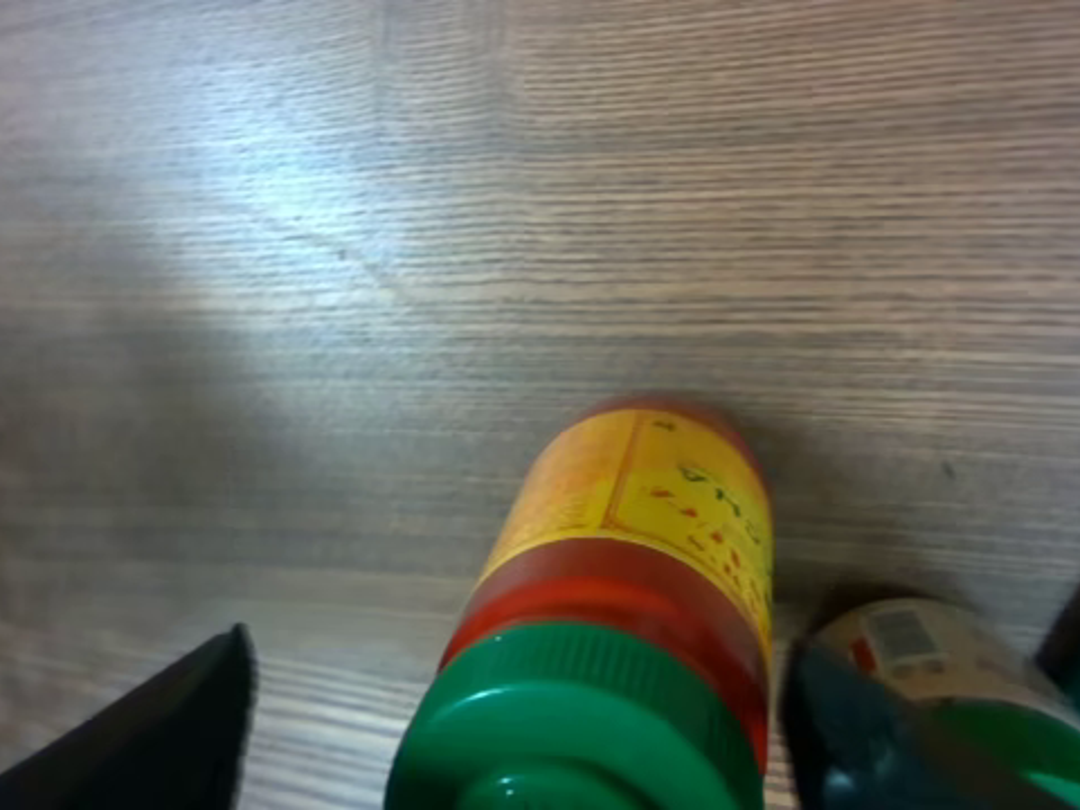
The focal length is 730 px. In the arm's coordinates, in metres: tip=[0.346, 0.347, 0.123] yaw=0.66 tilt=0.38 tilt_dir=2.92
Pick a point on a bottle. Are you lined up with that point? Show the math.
Bottle: pixel (597, 700)
Where the gripper would land: (516, 670)
Offset right in the image ≈ 0.011 m
Offset up in the image ≈ 0.001 m
Image right, in the arm's axes = (cos(yaw), sin(yaw)) = (cos(0.66), sin(0.66)) = (0.790, 0.613)
Image up, in the arm's axes = (-sin(yaw), cos(yaw)) = (-0.613, 0.790)
Move = offset right * image right + offset up * image up = 0.011 * (0.790, 0.613) + 0.001 * (-0.613, 0.790) = (0.008, 0.008) m
Goal = tip + move = (0.346, 0.347) + (0.008, 0.008) = (0.354, 0.355) m
Length of the move = sqrt(0.008^2 + 0.008^2) = 0.011 m
Lined up (within 0.02 m)? 0.011 < 0.02, so yes
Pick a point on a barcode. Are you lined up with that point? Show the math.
Barcode: pixel (901, 640)
Where the gripper would land: (516, 670)
Offset right in the image ≈ 0.072 m
Offset up in the image ≈ -0.037 m (as if seen from straight overhead; perspective puts the point's pixel above the landing spot)
Image right, in the arm's axes = (cos(yaw), sin(yaw)) = (cos(0.66), sin(0.66)) = (0.790, 0.613)
Image up, in the arm's axes = (-sin(yaw), cos(yaw)) = (-0.613, 0.790)
Move = offset right * image right + offset up * image up = 0.072 * (0.790, 0.613) + (-0.037) * (-0.613, 0.790) = (0.080, 0.015) m
Goal = tip + move = (0.346, 0.347) + (0.080, 0.015) = (0.426, 0.362) m
Length of the move = sqrt(0.080^2 + 0.015^2) = 0.081 m
Lined up (within 0.02 m)? 0.081 >= 0.02, so no
